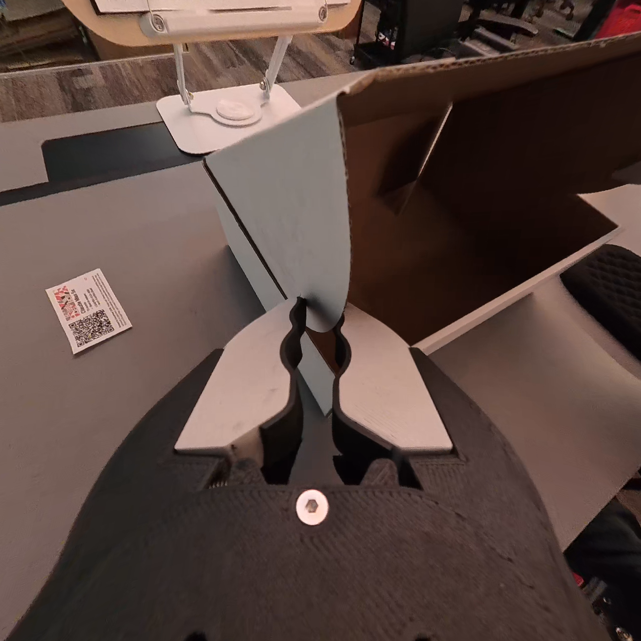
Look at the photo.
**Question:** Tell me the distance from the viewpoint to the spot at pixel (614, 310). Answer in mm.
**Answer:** 313 mm.

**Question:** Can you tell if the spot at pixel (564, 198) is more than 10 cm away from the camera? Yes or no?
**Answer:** Yes.

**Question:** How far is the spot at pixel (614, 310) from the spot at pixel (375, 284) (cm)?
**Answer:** 28.0 cm.

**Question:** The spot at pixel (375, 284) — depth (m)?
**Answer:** 0.310 m.

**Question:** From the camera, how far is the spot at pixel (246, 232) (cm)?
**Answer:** 19.6 cm.

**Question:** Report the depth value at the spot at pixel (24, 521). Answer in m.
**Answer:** 0.192 m.

